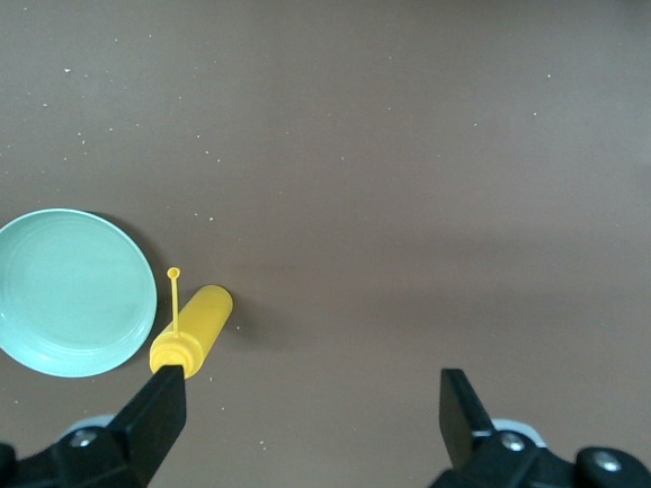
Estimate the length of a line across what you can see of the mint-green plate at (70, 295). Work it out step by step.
Real size ≈ 19.8 cm
Edge pixels: (69, 210), (69, 376)
Apparent size = 376 − 210 = 166 px
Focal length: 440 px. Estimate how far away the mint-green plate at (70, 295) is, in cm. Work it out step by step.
Depth = focal length × real size / apparent size = 440 × 19.8 / 166 = 52.5 cm
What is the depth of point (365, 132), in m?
0.50
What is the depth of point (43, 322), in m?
0.51
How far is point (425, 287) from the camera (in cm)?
53.6
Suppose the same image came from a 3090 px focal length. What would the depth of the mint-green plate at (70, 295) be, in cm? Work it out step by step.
Depth = focal length × real size / apparent size = 3090 × 19.8 / 166 = 368.6 cm
